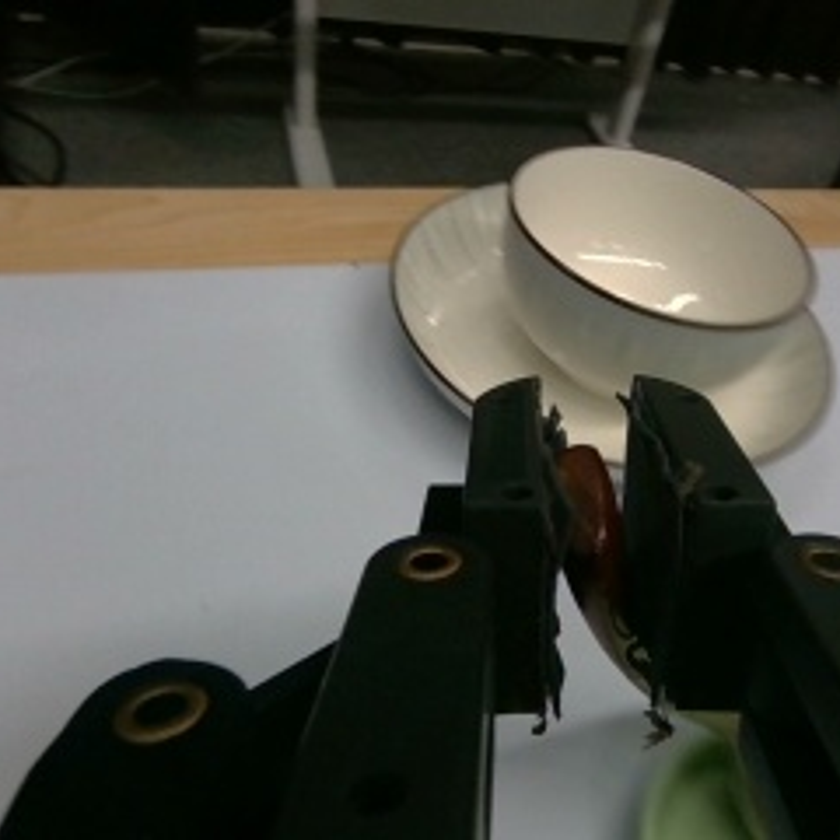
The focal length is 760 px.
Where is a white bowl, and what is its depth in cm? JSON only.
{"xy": [659, 267], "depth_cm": 31.9}
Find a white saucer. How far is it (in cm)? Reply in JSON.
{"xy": [470, 341], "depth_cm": 30.9}
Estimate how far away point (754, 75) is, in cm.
235.4
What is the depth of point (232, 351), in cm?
28.8
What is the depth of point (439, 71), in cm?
197.1
